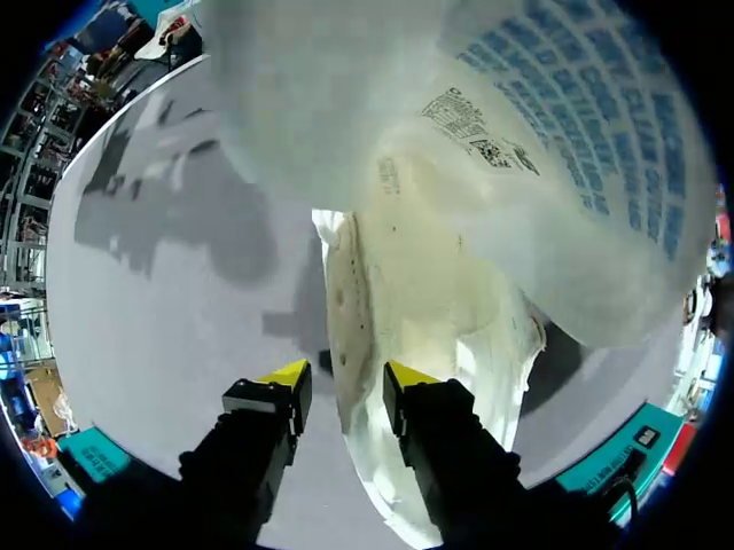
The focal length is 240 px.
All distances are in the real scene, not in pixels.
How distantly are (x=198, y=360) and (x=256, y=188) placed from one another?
0.16 meters

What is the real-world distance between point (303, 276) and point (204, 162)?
15.0 cm

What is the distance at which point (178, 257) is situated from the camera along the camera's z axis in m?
0.18

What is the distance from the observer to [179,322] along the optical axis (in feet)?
0.57

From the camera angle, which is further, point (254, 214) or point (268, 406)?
point (254, 214)

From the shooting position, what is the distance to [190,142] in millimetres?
181

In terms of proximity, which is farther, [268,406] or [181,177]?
[181,177]

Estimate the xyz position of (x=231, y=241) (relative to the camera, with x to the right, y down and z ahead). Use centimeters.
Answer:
(-10.0, -2.5, 17.4)

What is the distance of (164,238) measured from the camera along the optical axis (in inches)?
7.01

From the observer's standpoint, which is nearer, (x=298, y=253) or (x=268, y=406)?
(x=268, y=406)

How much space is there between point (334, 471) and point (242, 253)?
206 millimetres

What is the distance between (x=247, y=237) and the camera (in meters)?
0.17

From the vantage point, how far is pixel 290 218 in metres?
0.17

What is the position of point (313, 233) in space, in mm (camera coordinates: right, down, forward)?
(-31, -28, 170)

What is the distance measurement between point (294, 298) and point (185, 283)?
107 millimetres

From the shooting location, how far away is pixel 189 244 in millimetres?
176

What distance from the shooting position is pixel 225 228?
0.17 meters

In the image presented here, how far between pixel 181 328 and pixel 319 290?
0.14 m

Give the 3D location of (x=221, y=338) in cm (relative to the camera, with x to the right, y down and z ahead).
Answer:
(-11.1, 5.4, 17.2)

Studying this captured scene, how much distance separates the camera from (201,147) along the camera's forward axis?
17.9cm

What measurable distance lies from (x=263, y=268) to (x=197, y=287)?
2.65 inches
